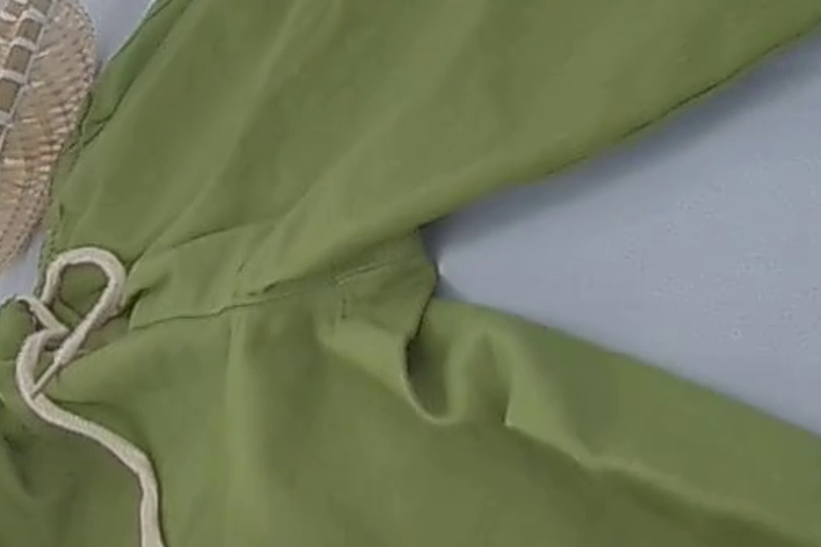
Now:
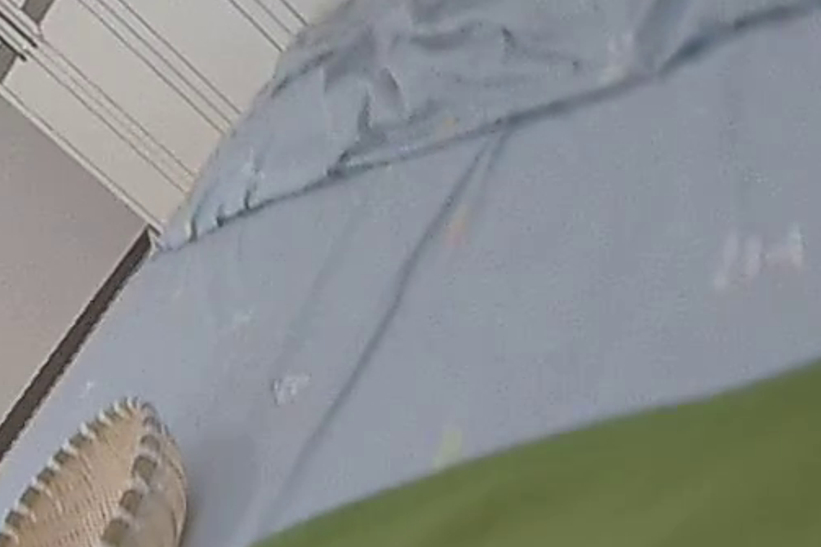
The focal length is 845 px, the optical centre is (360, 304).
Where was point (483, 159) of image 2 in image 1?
out of view
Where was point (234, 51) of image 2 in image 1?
out of view
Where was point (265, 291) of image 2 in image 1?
out of view
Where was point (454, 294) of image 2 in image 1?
out of view
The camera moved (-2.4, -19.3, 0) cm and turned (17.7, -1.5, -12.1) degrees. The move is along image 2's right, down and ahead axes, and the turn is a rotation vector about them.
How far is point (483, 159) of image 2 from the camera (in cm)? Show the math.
Same point in image 1: out of view, so can't triangulate
Estimated depth ~ 72.4 cm
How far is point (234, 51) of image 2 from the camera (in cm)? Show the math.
Same point in image 1: out of view, so can't triangulate
Estimated depth ~ 179.4 cm
